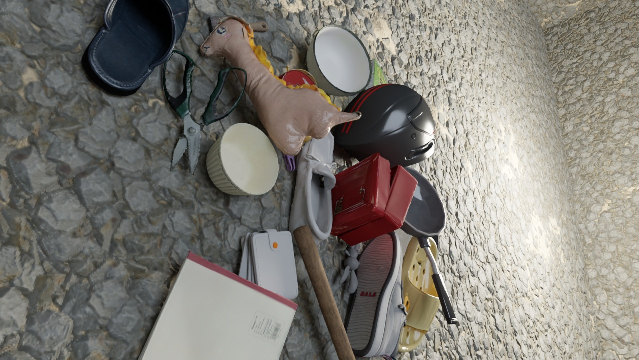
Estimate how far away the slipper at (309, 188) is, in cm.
86.0
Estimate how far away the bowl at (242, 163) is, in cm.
72.5
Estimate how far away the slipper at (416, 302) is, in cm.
98.2
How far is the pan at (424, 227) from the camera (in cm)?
96.5
